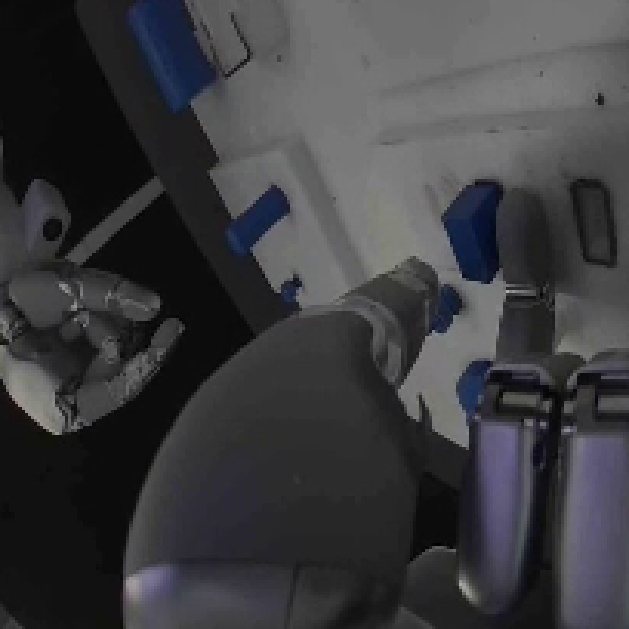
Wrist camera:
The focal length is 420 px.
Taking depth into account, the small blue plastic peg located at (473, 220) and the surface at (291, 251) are 195 mm apart.
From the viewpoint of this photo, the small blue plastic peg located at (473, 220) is 120 mm away.
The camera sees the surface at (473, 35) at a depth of 99 mm.
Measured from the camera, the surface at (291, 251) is 303 mm away.
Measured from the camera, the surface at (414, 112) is 147 mm away.
